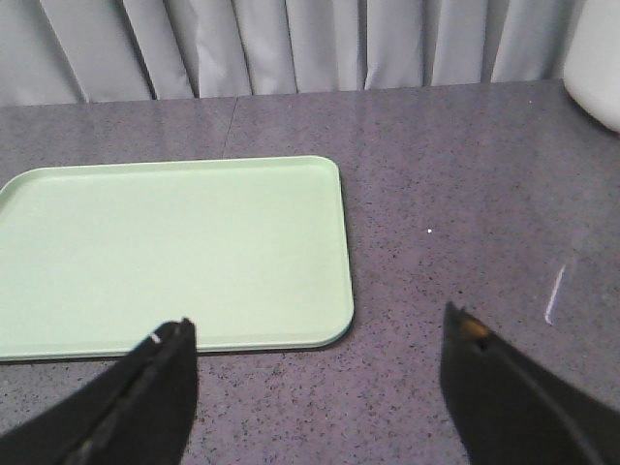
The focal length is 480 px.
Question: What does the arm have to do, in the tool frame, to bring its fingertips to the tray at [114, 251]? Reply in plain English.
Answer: Move the gripper 0.189m left, 0.117m down and 0.320m forward.

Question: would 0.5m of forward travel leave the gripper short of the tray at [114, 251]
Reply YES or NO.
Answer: NO.

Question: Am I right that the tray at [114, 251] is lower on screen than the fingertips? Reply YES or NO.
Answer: NO.

